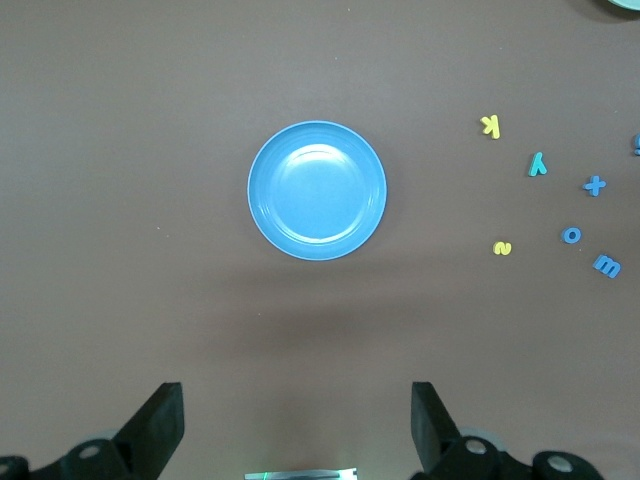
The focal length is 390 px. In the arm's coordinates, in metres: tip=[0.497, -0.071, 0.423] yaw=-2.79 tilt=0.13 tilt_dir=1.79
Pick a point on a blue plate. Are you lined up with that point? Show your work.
Blue plate: at (316, 190)
Spot straight below the gripper: (321, 224)
Offset right in the picture ≈ -0.005 m
Offset up in the picture ≈ 0.051 m
Picture right, in the arm's axes = (cos(yaw), sin(yaw)) = (cos(-2.79), sin(-2.79)) = (-0.939, -0.344)
Picture up, in the arm's axes = (-sin(yaw), cos(yaw)) = (0.344, -0.939)
Move = offset right × picture right + offset up × picture up = -0.005 × (-0.939, -0.344) + 0.051 × (0.344, -0.939) = (0.022, -0.046) m
Goal = tip + move = (0.497, -0.071) + (0.022, -0.046) = (0.519, -0.117) m
Distance to move = √(0.022² + (-0.046)²) = 0.051 m
Lined up (within 0.02 m)? 0.051 ≥ 0.02, so no
